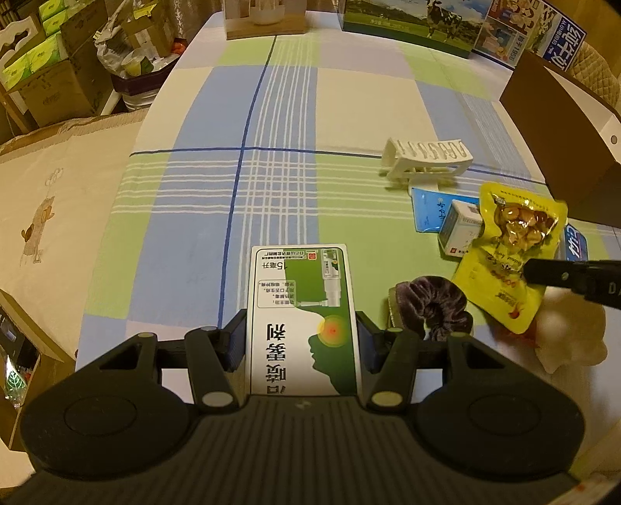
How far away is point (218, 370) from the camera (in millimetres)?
73

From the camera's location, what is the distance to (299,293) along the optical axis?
5.74 inches

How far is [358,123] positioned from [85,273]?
1.875 ft

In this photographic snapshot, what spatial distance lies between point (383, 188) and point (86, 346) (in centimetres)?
29.2

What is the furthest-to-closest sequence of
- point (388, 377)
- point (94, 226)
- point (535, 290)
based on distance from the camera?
point (94, 226), point (535, 290), point (388, 377)

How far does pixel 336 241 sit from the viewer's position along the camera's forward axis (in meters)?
0.229

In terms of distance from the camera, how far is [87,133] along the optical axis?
656mm

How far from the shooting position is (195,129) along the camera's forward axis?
10.98 inches

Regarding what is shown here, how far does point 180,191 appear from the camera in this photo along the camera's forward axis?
0.242 m

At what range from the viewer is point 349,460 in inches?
1.68

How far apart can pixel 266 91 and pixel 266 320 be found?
0.288m

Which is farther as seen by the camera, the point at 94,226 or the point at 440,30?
the point at 94,226

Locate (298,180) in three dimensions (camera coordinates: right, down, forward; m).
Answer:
(-0.005, -0.060, 0.256)

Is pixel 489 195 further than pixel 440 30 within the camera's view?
No

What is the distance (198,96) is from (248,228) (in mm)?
205

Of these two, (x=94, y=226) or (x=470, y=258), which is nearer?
(x=470, y=258)

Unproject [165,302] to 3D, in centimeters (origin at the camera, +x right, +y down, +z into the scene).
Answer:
(-10.2, 4.1, 19.6)

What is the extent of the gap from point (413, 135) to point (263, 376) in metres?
0.292

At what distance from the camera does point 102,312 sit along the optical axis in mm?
185

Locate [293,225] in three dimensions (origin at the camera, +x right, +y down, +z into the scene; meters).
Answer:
(-0.008, -0.017, 0.234)

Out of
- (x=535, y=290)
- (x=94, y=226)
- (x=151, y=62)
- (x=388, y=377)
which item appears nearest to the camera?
(x=388, y=377)

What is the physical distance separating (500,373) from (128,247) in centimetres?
25.6

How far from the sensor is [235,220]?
233 millimetres
